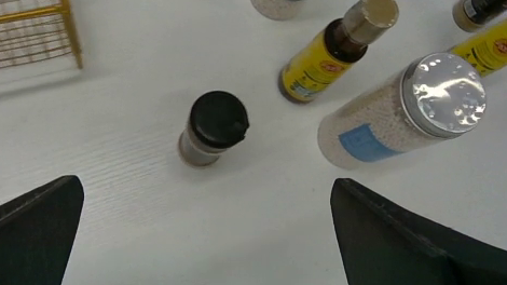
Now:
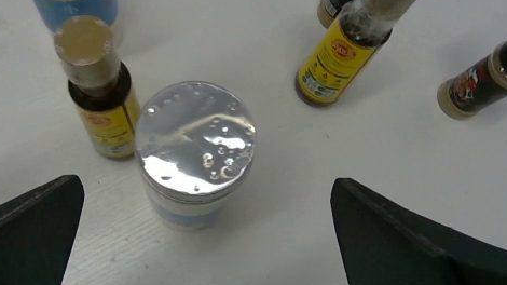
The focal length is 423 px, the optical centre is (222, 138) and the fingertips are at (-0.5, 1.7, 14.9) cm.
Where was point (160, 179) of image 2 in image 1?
[428, 117]
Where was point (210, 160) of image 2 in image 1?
[458, 110]
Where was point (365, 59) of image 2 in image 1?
out of view
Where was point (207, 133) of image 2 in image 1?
[458, 91]
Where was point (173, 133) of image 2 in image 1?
[437, 86]
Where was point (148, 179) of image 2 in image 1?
[413, 116]
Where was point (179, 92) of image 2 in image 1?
[440, 58]
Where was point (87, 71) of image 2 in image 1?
[372, 32]
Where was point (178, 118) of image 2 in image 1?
[440, 76]
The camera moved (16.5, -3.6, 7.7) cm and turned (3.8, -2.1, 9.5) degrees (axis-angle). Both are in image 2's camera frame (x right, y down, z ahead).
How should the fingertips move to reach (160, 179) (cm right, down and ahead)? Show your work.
In image 1: (428, 117)
Lens distortion: small
With the camera's turn undone = (428, 117) rotated by (-3.8, 2.1, -9.5) degrees = (443, 109)
Disparity in x = 443 - 160 = 283 px
Pixels from centre = 443 - 222 = 221 px
Depth = (focal length × move right - pixels from centre × move ahead) / disparity = (423 × 16.5 - 221 × 7.7) / 283 = (6979.5 - 1701.7) / 283 = 5277.8 / 283 = 18.6 cm
Right of the camera = (x - centre x) × depth / focal length = (160 - 222) × 18.6 / 423 = -2.7 cm
Down from the camera = (y - centre y) × depth / focal length = (179 - 138) × 18.6 / 423 = 1.8 cm
Offset = (right, down, depth) - fingertips = (-2.7, 1.8, 18.6) - (-0.5, 1.7, 14.9) = (-2.2, 0.1, 3.7) cm
Between the fingers? no
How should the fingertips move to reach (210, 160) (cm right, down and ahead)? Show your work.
In image 1: (458, 110)
Lens distortion: small
With the camera's turn undone = (458, 110) rotated by (-3.8, 2.1, -9.5) degrees = (472, 97)
Disparity in x = 472 - 210 = 262 px
Pixels from centre = 472 - 222 = 250 px
Depth = (focal length × move right - pixels from centre × move ahead) / disparity = (423 × 16.5 - 250 × 7.7) / 262 = (6979.5 - 1925) / 262 = 5054.5 / 262 = 19.3 cm
Right of the camera = (x - centre x) × depth / focal length = (210 - 222) × 19.3 / 423 = -0.5 cm
Down from the camera = (y - centre y) × depth / focal length = (160 - 138) × 19.3 / 423 = 1.0 cm
Offset = (right, down, depth) - fingertips = (-0.5, 1.0, 19.3) - (-0.5, 1.7, 14.9) = (0.0, -0.7, 4.4) cm
Between the fingers? no
